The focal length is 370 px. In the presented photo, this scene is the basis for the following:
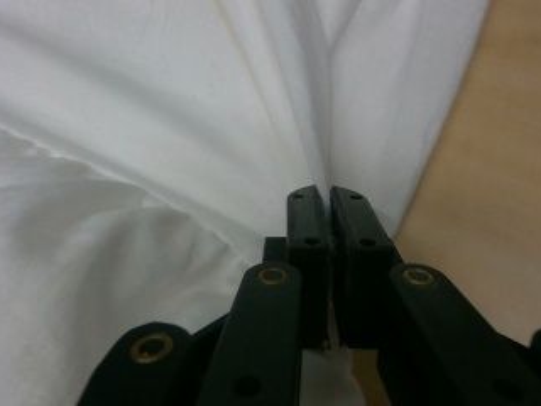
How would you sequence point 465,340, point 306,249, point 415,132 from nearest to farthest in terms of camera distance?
point 465,340 → point 306,249 → point 415,132

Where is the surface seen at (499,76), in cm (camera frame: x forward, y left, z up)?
(13.8, -8.9, 4.9)

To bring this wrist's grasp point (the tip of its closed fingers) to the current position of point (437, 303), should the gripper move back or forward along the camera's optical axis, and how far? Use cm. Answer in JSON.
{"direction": "back", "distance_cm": 5.1}

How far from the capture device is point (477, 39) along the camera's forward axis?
14.3 centimetres

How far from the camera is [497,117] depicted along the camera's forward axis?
13.3cm

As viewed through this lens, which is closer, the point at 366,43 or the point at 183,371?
the point at 183,371

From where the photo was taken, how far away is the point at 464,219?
0.417 ft

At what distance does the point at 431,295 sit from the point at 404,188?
0.065 meters

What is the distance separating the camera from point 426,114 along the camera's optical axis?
127 millimetres

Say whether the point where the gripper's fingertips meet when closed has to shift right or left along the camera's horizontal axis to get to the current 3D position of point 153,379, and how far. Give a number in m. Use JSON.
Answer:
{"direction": "left", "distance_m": 0.030}

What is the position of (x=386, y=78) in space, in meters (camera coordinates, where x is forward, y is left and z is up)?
(0.136, -0.044, 0.047)

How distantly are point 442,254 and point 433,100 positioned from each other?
2.14 inches

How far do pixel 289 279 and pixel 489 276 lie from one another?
8.3 centimetres

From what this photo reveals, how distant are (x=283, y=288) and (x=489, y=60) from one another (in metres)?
0.132

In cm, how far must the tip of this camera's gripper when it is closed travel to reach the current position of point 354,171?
3.0

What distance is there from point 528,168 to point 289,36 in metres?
0.097

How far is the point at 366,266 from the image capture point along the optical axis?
0.244ft

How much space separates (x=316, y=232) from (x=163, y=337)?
38 mm

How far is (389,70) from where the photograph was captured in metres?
0.137

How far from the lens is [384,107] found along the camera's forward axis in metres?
0.133

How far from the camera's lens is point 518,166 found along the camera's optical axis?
0.410 ft

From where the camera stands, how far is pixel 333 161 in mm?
134

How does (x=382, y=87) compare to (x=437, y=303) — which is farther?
(x=382, y=87)

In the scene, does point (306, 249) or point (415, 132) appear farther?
point (415, 132)

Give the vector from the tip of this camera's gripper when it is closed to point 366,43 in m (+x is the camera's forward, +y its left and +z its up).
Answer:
(0.031, -0.024, 0.070)

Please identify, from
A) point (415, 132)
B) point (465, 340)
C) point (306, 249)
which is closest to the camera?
point (465, 340)

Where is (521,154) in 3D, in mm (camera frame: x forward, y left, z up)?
(125, -89, 17)
